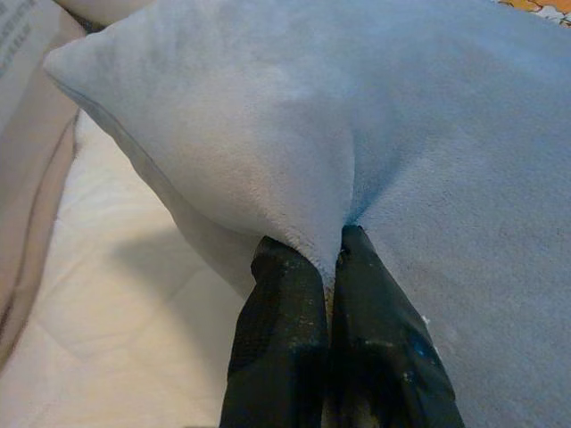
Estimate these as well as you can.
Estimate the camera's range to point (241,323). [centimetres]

6.5

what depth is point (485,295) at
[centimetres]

8.8

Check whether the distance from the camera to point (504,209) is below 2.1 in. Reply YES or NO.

NO.

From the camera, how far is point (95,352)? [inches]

11.1

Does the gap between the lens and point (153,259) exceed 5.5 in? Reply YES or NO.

YES.

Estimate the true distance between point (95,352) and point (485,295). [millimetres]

288

